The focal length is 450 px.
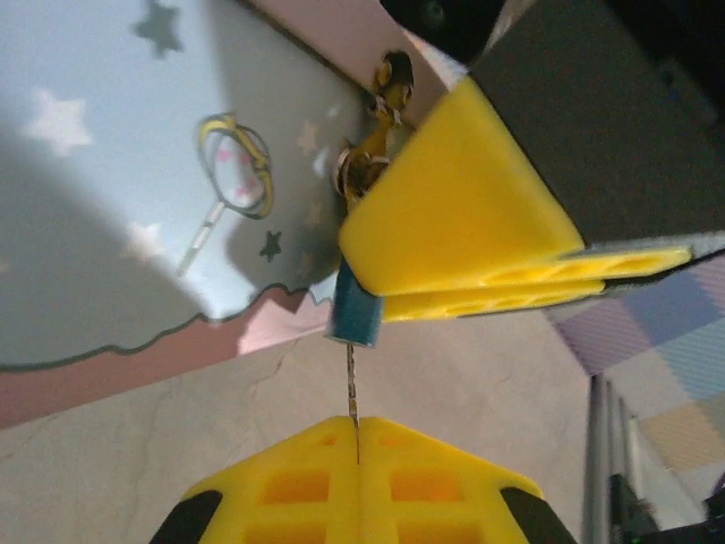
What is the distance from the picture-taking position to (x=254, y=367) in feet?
0.676

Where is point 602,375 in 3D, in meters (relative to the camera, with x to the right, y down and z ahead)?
(0.354, 0.147, 0.634)

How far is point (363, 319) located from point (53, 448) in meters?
0.114

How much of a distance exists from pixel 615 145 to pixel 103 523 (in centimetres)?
16.6

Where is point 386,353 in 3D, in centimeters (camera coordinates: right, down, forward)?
(2.0, 5.1, 28.7)

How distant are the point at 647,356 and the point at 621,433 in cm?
12.8

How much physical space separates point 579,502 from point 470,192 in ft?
1.290

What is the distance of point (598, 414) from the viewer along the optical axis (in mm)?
525

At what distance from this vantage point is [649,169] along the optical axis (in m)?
0.068

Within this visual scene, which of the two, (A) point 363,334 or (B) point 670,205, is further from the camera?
(A) point 363,334

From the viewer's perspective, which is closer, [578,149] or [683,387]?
[578,149]

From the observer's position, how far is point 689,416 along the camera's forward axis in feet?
1.981

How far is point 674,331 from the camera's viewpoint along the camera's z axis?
1.934ft

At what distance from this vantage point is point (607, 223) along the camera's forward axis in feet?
0.230

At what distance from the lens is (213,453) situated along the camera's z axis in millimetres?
170

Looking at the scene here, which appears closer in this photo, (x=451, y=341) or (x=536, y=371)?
(x=451, y=341)

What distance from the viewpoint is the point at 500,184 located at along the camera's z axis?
75 millimetres

